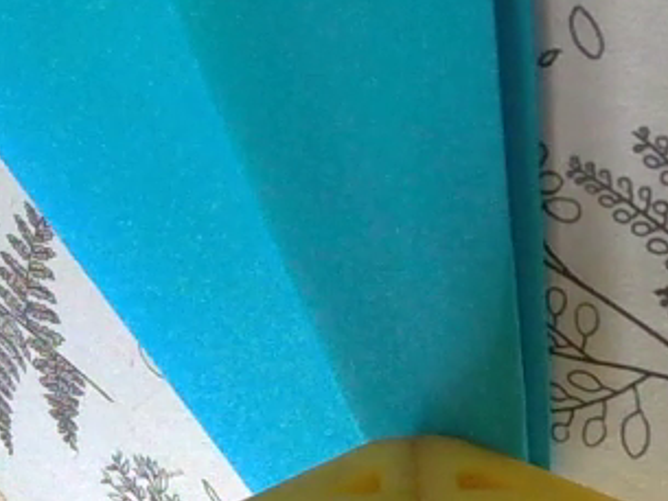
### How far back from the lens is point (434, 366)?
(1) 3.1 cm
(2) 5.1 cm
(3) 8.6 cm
(3)

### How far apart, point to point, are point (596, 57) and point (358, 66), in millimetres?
21 mm

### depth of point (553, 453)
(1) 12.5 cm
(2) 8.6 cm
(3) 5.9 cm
(2)

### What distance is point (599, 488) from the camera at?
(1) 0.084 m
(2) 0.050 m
(1)

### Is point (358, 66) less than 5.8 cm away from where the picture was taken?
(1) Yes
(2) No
(2)

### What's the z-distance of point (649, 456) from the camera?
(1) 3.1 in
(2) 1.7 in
(1)

